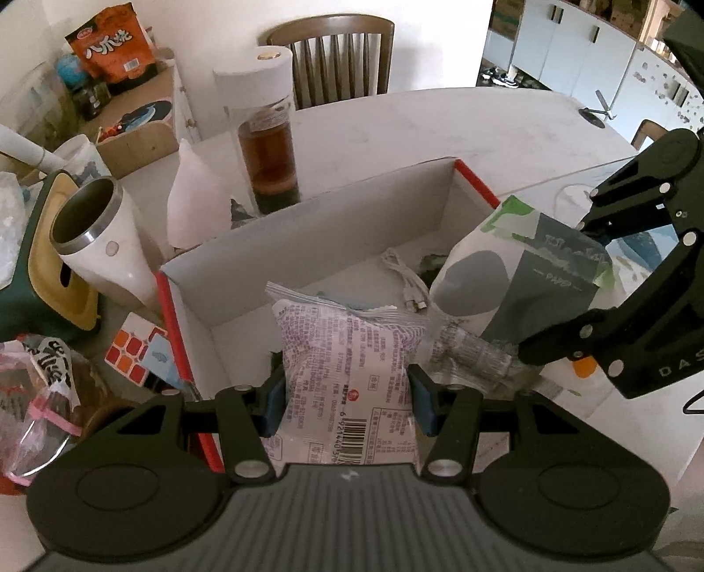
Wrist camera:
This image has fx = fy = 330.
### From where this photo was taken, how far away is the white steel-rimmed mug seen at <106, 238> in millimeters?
223

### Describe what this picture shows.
A black gripper holds a printed plastic packet over an open white box on a cluttered table, while another black robot arm reaches in from the right beside a white and grey packet.

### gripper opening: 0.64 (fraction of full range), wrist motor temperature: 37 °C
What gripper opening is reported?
0.64 of full range

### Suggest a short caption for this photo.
Robot grippers handling packets at a box

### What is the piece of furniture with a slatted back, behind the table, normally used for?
Sitting on

